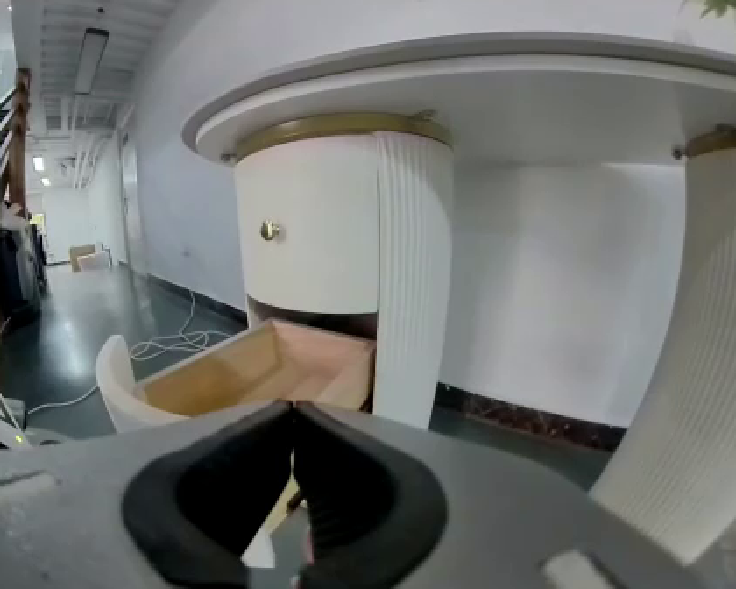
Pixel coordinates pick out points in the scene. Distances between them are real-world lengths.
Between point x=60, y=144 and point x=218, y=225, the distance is 490.2 cm.
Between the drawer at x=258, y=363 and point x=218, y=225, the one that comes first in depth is the drawer at x=258, y=363.
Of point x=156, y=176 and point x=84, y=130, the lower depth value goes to point x=156, y=176.
